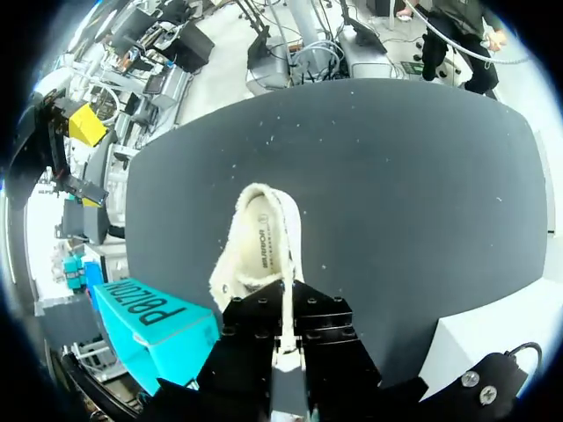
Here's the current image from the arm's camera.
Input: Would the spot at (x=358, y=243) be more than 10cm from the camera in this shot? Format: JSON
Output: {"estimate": true}
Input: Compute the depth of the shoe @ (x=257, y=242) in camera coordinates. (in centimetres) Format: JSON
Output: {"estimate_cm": 24.2}
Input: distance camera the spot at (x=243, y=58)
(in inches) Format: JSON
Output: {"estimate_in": 47.7}
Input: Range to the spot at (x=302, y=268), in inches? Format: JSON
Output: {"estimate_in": 9.8}
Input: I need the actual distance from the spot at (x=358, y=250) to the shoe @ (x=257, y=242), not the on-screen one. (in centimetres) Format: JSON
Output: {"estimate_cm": 13.3}
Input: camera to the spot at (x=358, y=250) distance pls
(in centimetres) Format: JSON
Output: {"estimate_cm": 22.7}
